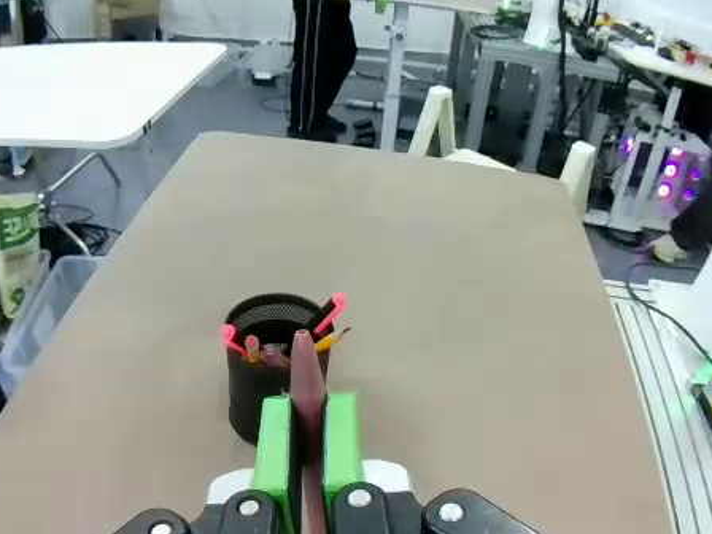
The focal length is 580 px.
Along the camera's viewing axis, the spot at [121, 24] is 131.8 inches out.
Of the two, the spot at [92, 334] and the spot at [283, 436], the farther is the spot at [92, 334].
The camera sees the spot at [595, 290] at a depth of 26.5 inches.
